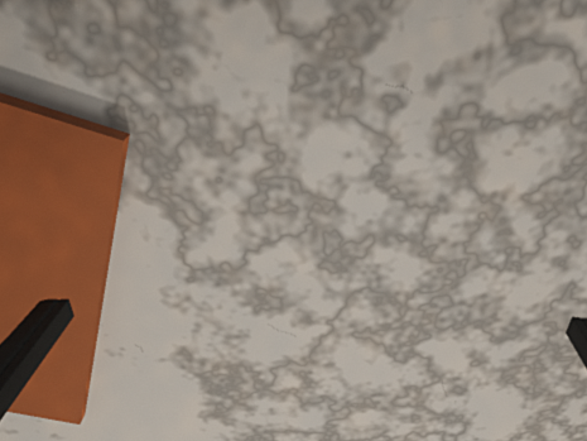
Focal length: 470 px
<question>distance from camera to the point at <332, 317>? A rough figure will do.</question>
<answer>Approximately 5 in.</answer>
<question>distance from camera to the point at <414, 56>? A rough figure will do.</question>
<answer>Approximately 4 in.</answer>
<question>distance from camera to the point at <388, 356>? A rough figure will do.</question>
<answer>Approximately 6 in.</answer>
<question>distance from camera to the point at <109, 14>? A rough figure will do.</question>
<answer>Approximately 4 in.</answer>
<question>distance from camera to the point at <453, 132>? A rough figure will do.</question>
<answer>Approximately 4 in.</answer>
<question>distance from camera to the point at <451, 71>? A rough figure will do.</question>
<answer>Approximately 4 in.</answer>
